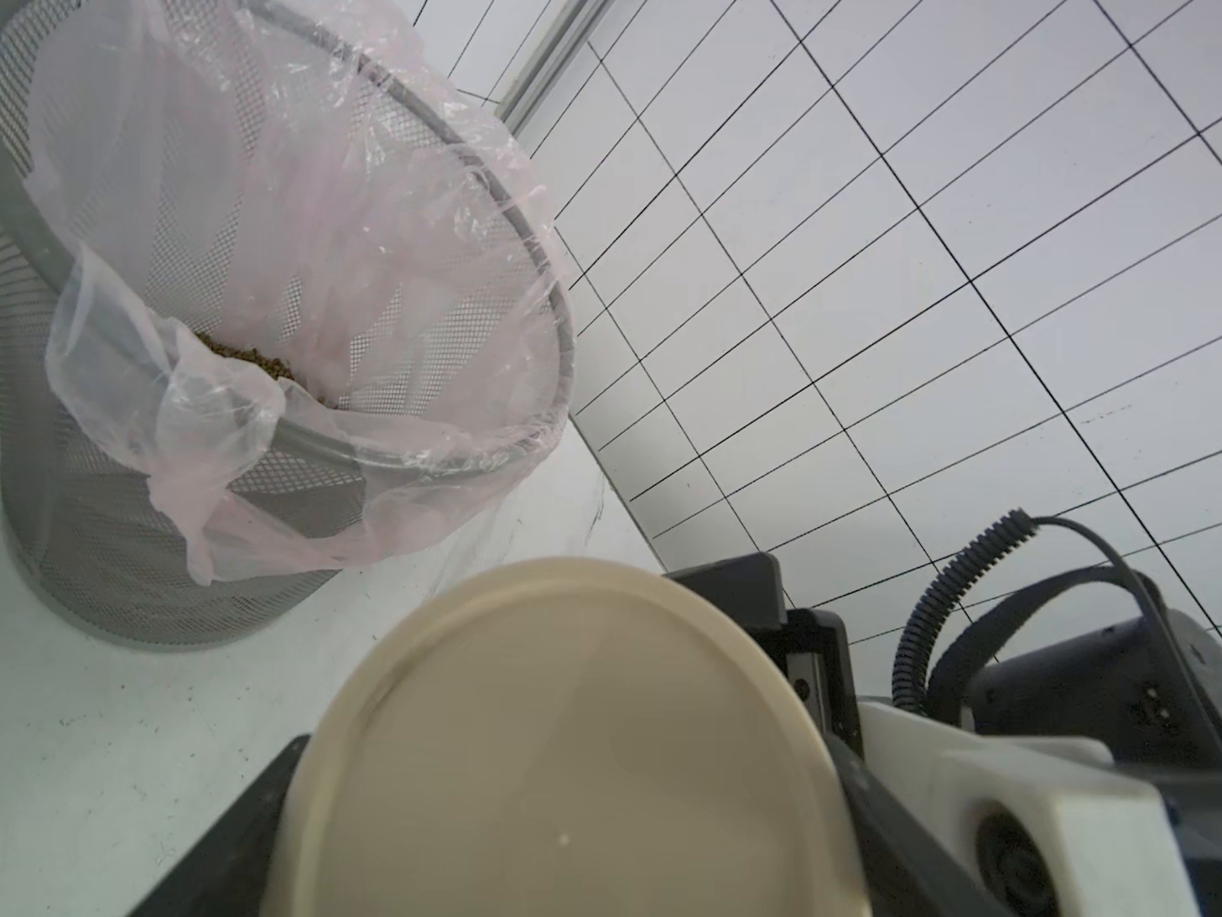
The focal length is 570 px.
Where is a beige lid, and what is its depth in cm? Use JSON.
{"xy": [568, 772], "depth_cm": 8.9}
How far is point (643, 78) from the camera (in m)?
0.651
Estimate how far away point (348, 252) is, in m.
0.339
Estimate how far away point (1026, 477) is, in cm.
54.2
